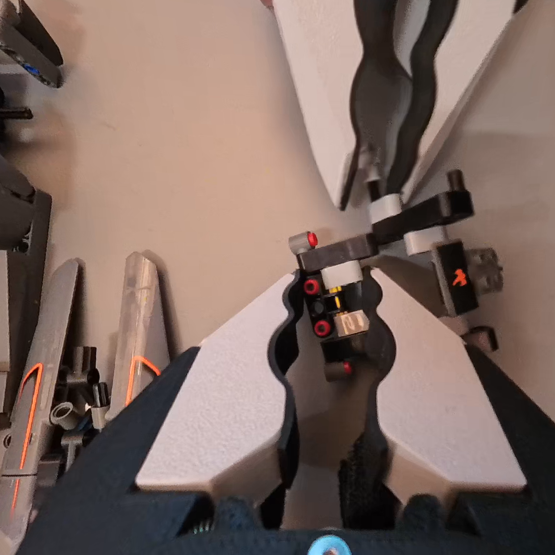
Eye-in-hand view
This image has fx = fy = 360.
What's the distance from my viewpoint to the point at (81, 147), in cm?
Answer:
~18.9 cm
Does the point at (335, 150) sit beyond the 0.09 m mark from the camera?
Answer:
yes
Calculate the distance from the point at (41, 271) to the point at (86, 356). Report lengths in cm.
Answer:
~5.2 cm
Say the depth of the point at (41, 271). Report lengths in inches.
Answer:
~7.0 in
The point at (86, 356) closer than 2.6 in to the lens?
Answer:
no
